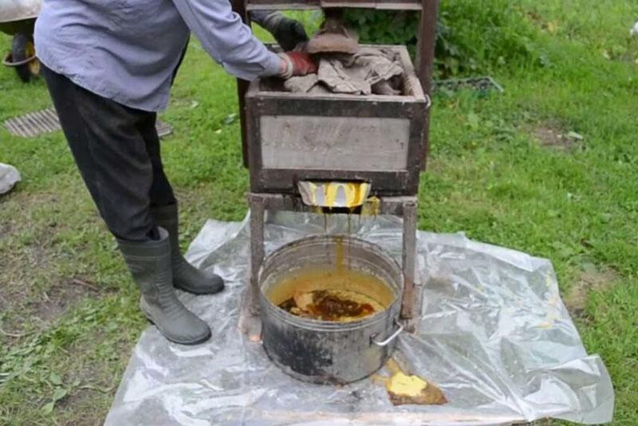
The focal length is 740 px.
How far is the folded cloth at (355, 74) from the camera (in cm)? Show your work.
Opposite edges: (318, 71), (403, 72)
True size ≈ 28.6 cm
Size in the image = sqrt((403 - 318)^2 + (72 - 71)^2) = 85 px
Depth = focal length * true size / size in the image = 740 * 28.6 / 85 = 249.0 cm
